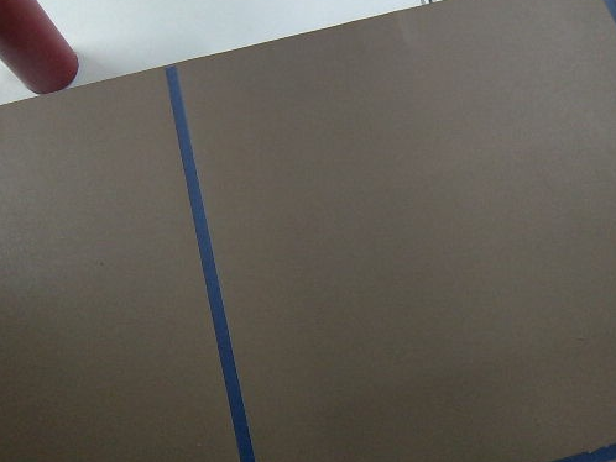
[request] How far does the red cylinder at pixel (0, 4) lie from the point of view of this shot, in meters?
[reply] 0.517m
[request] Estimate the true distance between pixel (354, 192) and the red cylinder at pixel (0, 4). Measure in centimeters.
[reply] 35.2cm
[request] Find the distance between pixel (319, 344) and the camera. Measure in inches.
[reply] 16.9in
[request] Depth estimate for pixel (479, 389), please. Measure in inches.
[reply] 16.1in
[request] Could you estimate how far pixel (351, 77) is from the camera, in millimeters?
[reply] 505mm
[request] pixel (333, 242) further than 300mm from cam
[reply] Yes
